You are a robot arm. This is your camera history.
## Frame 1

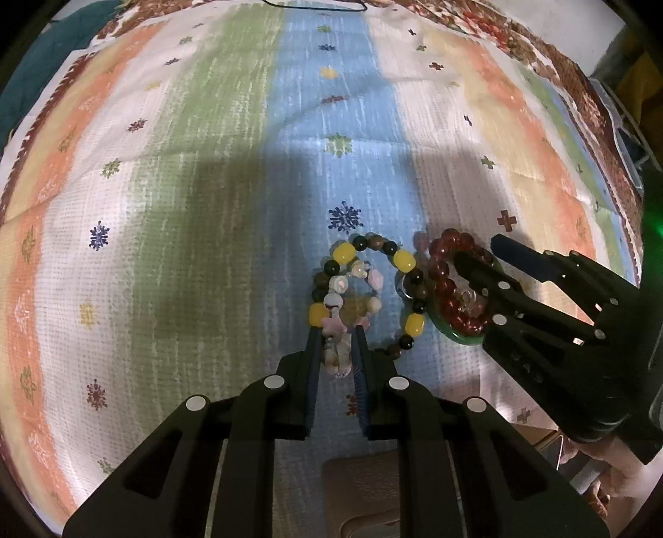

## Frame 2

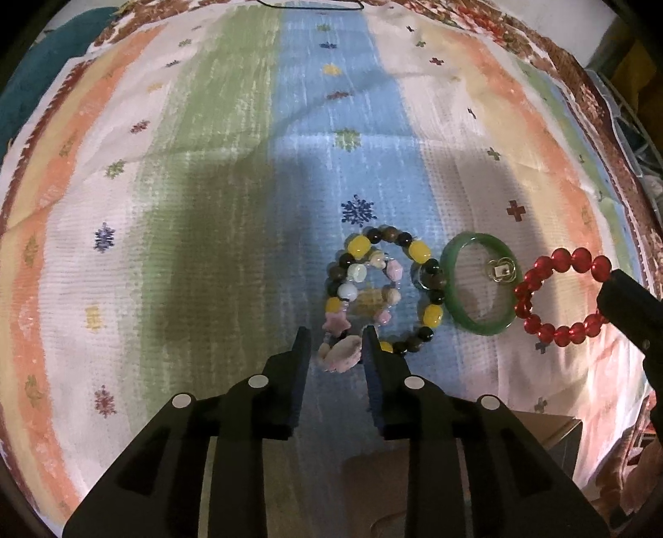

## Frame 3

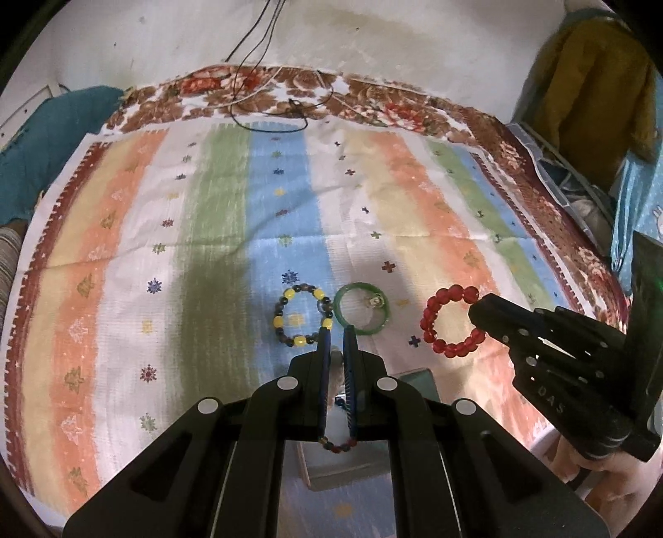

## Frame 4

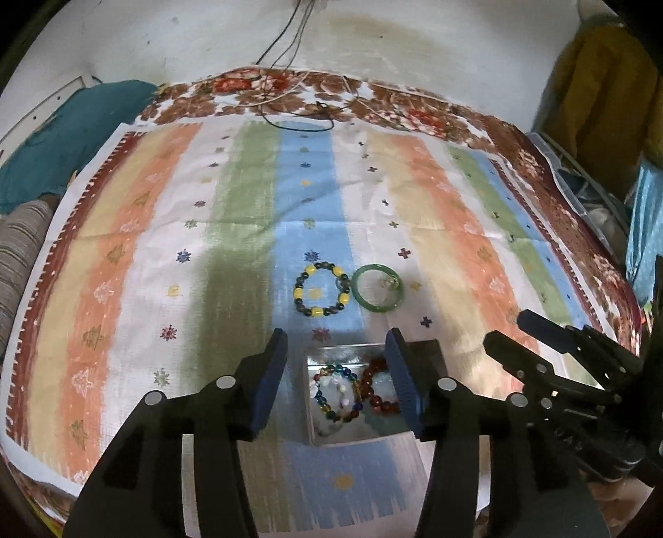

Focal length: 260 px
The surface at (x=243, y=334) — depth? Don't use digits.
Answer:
twenty-seven centimetres
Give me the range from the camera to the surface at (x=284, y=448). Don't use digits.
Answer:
twenty-one centimetres
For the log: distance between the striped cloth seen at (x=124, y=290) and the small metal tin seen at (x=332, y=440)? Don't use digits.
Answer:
thirty-three centimetres
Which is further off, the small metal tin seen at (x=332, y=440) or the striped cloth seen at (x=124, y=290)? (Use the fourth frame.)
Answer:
the striped cloth
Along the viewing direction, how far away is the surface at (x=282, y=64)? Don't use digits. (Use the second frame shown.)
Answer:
nineteen centimetres
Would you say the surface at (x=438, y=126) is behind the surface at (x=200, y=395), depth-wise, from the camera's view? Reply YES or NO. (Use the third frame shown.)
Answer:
YES
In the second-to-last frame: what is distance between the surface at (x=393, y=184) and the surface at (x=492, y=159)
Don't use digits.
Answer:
sixty-four centimetres
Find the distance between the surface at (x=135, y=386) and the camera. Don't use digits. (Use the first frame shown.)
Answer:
eleven centimetres
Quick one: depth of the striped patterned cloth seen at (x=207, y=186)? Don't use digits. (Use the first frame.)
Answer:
fifteen centimetres
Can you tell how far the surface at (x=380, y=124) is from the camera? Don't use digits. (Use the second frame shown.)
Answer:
eighteen centimetres
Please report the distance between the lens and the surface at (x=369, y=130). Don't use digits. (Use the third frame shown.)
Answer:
sixty-three centimetres
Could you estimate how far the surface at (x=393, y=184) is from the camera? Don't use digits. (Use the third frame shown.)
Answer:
fifty centimetres
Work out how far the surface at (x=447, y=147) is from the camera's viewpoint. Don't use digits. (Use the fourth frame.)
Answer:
sixty-nine centimetres
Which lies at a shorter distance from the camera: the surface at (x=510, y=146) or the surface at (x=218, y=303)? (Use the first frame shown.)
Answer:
the surface at (x=218, y=303)
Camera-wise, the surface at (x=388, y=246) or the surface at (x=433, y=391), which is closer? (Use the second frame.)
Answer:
the surface at (x=433, y=391)
